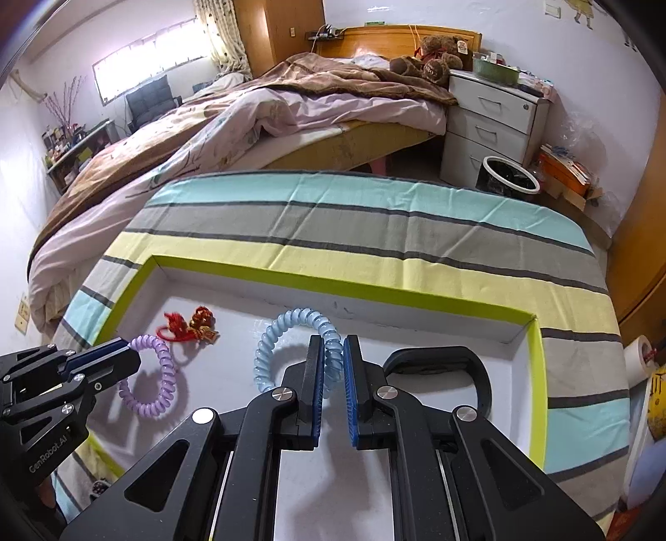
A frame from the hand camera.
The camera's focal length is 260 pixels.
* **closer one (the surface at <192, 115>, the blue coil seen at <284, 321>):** the blue coil seen at <284, 321>
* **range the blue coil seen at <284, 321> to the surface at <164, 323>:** 4 inches
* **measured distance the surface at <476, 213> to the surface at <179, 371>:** 11 inches
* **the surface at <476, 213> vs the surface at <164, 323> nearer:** the surface at <164, 323>
